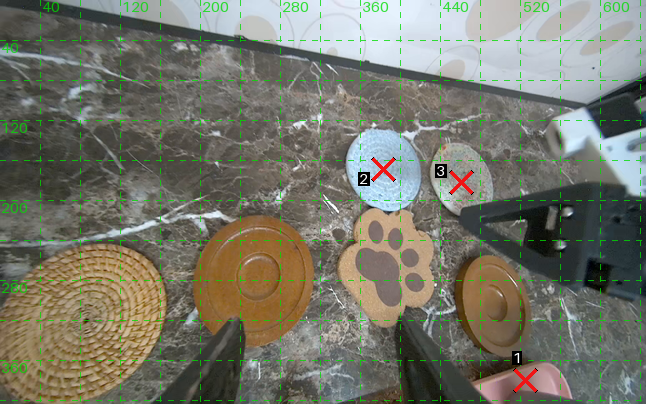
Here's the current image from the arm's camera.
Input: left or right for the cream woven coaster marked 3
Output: For the cream woven coaster marked 3, it's right.
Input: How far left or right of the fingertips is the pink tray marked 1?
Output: About 24.7 cm right.
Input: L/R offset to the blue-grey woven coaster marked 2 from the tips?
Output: 8.4 cm right.
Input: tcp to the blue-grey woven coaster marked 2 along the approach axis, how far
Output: The blue-grey woven coaster marked 2 is 21.5 cm ahead.
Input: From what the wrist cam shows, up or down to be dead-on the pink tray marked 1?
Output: Go down to aim at the pink tray marked 1.
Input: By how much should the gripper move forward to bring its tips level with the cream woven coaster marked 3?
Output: 23.8 cm forward.
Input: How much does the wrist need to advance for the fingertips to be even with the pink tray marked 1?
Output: 8.9 cm or so.
